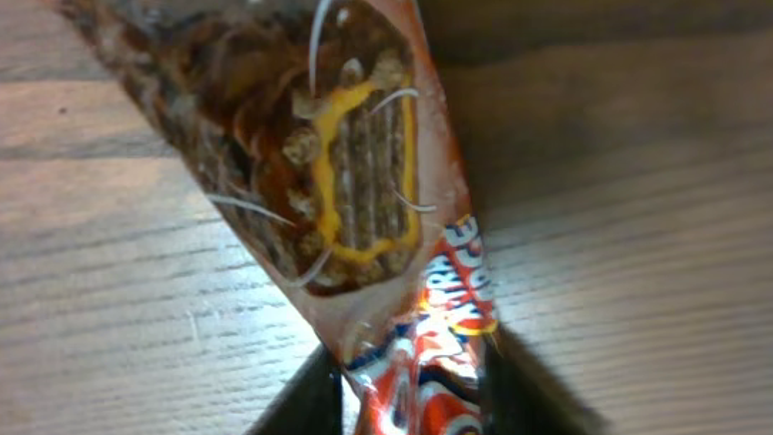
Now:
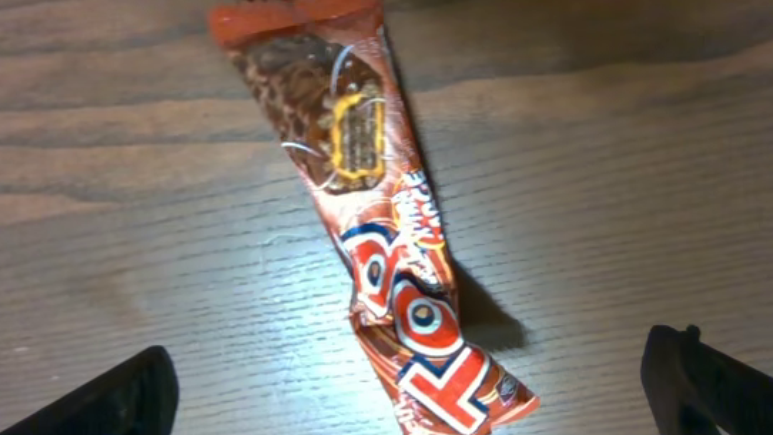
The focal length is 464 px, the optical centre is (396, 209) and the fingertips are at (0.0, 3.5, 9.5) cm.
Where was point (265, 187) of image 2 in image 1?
[189, 230]
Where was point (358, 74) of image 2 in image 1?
[364, 40]
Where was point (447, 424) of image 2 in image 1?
out of view
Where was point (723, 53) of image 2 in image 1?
out of view
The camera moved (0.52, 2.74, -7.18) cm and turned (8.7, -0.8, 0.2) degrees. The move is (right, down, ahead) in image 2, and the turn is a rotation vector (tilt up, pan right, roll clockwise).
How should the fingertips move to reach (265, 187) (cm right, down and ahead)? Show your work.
In image 1: (189, 230)
Lens distortion: small
Without the rotation = (189, 230) rotated by (-8.7, 0.8, -0.2) degrees = (193, 302)
Shift in y = 302 − 187 = 115 px
Pixels from centre = 302 − 209 = 93 px
Depth = (focal length × move down − pixels from centre × move ahead) ÷ shift = (464 × 2.74 − 93 × (-7.18)) ÷ 115 = (1271.36 − (-667.74)) ÷ 115 = 1939.1 ÷ 115 = 16.9 cm
Right of the camera = (x − centre x) × depth ÷ focal length = (265 − 396) × 16.9 ÷ 464 = -4.8 cm
Down from the camera = (y − centre y) × depth ÷ focal length = (187 − 209) × 16.9 ÷ 464 = -0.8 cm
From the fingertips = (right, down, depth) − fingertips = (-4.8, -0.8, 16.9) − (0.0, 3.5, 9.5) = (-4.8, -4.3, 7.4) cm
If I closed now, would that point be between the fingertips? no
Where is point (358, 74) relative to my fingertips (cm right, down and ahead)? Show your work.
In image 1: (364, 40)
Lens distortion: small
Without the rotation = (364, 40) rotated by (-8.7, 0.8, -0.2) degrees = (371, 116)
Shift in y = 116 − 74 = 42 px
Pixels from centre = 116 − 209 = -93 px
Depth = (focal length × move down − pixels from centre × move ahead) ÷ shift = (464 × 2.74 − (-93) × (-7.18)) ÷ 42 = (1271.36 − 667.74) ÷ 42 = 603.62 ÷ 42 = 14.4 cm
Right of the camera = (x − centre x) × depth ÷ focal length = (358 − 396) × 14.4 ÷ 464 = -1.2 cm
Down from the camera = (y − centre y) × depth ÷ focal length = (74 − 209) × 14.4 ÷ 464 = -4.2 cm
From the fingertips = (right, down, depth) − fingertips = (-1.2, -4.2, 14.4) − (0.0, 3.5, 9.5) = (-1.2, -7.7, 4.9) cm
If I closed now, would that point be between the fingertips? no
